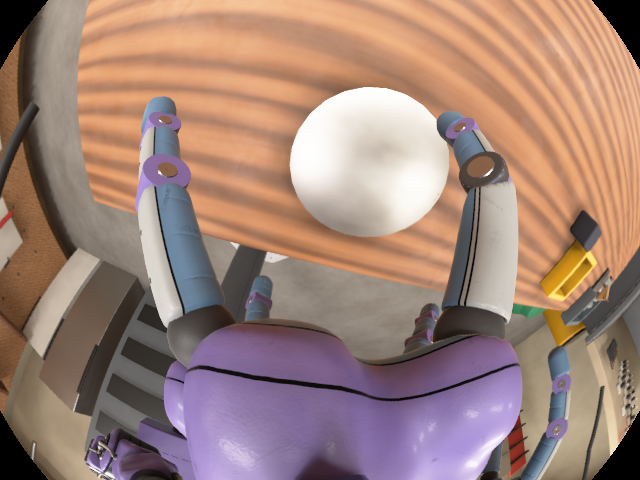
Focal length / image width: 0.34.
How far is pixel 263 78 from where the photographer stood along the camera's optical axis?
167 mm

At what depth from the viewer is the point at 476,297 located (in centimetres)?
4.6

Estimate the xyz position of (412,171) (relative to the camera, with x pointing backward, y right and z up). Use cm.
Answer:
(-18.7, 8.7, 6.5)

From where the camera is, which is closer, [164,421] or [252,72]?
[252,72]

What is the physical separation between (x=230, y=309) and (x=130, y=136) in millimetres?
676

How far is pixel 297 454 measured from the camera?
0.061 feet

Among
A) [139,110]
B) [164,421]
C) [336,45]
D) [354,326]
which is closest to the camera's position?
[336,45]

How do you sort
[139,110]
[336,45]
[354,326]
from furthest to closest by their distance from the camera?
[354,326]
[139,110]
[336,45]

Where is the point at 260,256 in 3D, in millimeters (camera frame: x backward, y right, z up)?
(-1006, -282, -78)

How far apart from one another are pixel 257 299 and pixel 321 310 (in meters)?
1.705

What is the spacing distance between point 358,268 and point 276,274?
1.280 meters

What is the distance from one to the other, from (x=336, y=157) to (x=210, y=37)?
18.8 cm

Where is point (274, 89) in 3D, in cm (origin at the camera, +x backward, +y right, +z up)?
(-17.5, -4.4, 14.7)

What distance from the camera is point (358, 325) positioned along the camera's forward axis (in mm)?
1957

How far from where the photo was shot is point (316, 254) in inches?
12.23

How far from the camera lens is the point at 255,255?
979mm

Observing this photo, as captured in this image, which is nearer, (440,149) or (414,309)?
(440,149)

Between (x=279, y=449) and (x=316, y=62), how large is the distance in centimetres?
23.7

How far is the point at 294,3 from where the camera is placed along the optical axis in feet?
0.376

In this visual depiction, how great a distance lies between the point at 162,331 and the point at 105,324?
2.178ft

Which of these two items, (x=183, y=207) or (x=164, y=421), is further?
(x=164, y=421)

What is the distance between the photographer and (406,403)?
3.5 cm

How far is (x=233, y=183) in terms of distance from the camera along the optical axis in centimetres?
24.4
